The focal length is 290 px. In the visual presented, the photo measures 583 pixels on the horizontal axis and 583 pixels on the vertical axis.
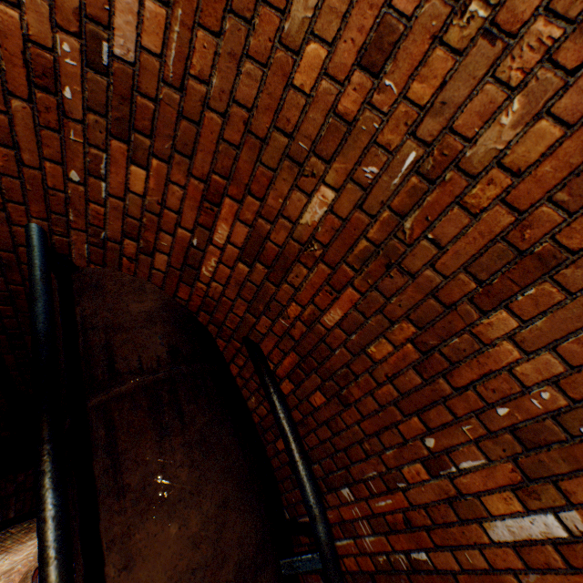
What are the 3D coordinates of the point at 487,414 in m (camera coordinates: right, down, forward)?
(0.78, 0.49, 1.15)

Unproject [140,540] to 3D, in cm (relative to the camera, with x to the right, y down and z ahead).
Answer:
(-65, 107, 126)

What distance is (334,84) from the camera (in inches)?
40.4

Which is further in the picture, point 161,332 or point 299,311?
point 161,332

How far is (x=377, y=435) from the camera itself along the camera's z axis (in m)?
1.58

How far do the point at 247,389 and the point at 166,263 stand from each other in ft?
3.71

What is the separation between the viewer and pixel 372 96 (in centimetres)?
100

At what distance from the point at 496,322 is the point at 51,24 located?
6.32 ft

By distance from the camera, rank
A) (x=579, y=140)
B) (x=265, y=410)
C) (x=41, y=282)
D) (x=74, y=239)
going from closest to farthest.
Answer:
(x=579, y=140), (x=41, y=282), (x=74, y=239), (x=265, y=410)

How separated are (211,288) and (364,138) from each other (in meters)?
1.21

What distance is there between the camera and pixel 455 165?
98 cm

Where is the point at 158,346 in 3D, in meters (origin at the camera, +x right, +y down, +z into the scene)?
(-0.78, 0.32, 1.71)

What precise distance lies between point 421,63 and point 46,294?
1946 mm

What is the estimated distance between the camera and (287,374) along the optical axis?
193 cm

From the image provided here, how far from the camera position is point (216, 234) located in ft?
5.15

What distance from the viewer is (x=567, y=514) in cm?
101

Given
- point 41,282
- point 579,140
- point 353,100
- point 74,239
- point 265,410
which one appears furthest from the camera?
point 265,410

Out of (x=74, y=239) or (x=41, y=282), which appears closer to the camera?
(x=41, y=282)

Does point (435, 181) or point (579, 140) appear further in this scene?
point (435, 181)

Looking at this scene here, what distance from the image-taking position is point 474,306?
110 centimetres

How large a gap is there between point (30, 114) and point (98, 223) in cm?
54

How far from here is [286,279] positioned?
1568mm

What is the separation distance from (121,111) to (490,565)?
2470mm
